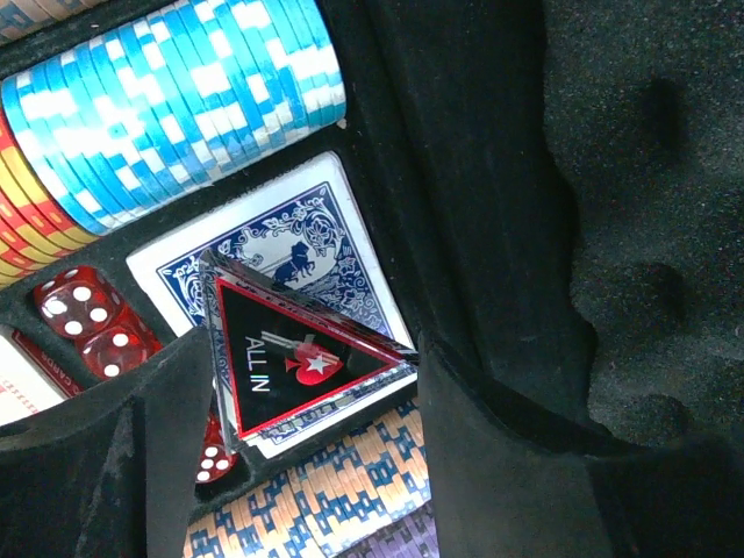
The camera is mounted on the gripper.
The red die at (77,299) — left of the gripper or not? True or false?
true
